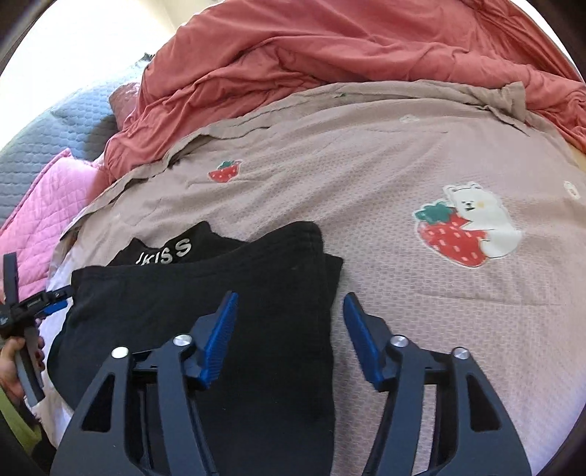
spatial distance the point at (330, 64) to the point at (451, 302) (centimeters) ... 42.8
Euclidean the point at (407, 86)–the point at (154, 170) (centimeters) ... 54.6
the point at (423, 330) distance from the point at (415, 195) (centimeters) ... 11.8
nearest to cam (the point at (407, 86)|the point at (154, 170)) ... point at (407, 86)
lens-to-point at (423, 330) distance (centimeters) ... 11.1
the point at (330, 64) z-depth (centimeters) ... 32.3
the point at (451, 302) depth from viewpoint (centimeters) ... 11.3
